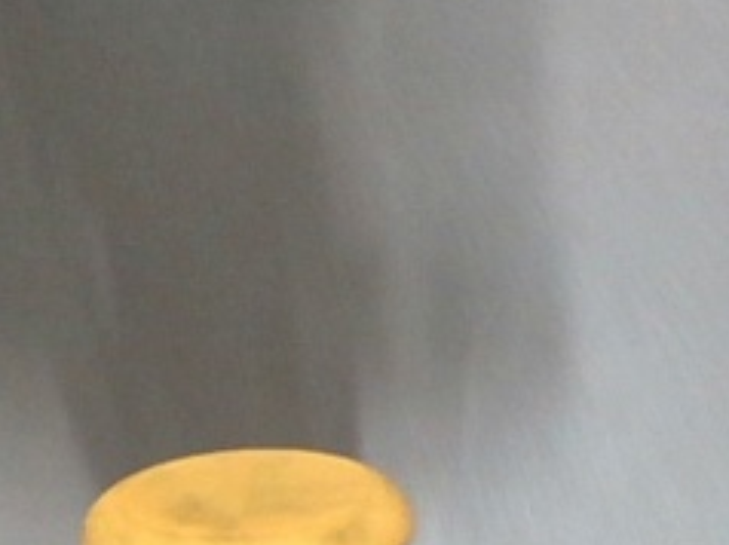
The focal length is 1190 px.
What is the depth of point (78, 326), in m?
0.193
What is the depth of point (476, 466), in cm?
19.6
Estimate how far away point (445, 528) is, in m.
0.198
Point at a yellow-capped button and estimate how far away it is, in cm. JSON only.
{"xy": [246, 522], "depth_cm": 13.2}
